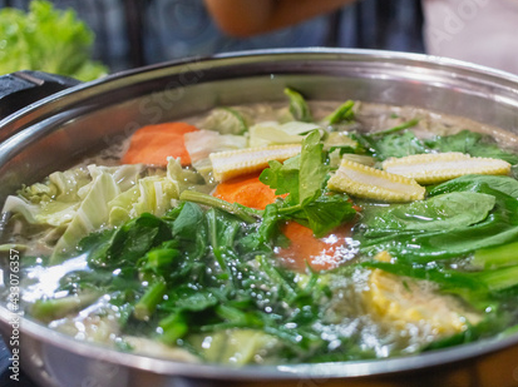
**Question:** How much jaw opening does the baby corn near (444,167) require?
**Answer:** 0.5 in

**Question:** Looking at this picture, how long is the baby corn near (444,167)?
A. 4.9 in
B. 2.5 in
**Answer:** B

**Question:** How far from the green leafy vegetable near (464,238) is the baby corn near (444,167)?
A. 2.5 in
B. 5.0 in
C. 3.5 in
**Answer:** A

